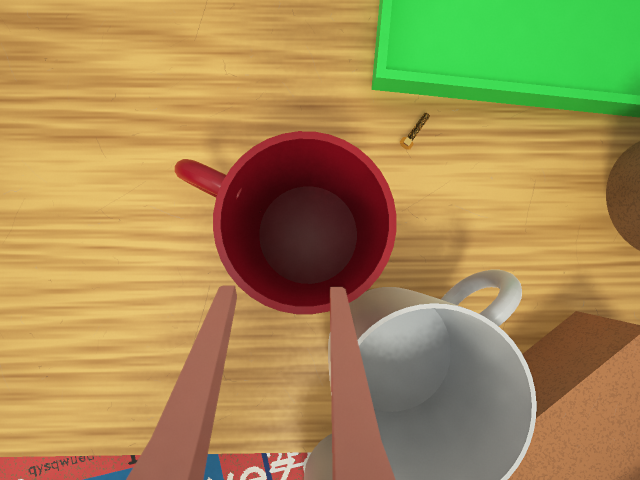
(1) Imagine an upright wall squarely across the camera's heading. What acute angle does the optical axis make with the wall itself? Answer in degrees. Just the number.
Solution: 2
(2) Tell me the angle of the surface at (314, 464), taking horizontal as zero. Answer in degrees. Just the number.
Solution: 90
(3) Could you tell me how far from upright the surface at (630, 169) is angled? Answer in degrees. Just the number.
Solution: 5
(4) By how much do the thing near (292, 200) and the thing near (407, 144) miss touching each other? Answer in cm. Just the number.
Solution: 5.3
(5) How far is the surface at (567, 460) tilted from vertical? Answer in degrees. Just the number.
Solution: 90
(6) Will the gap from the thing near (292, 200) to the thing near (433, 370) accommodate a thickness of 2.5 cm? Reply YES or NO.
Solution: NO
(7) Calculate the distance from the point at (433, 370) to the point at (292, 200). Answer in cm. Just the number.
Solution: 14.9
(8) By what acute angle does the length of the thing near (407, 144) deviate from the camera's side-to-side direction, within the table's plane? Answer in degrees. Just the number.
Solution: 54
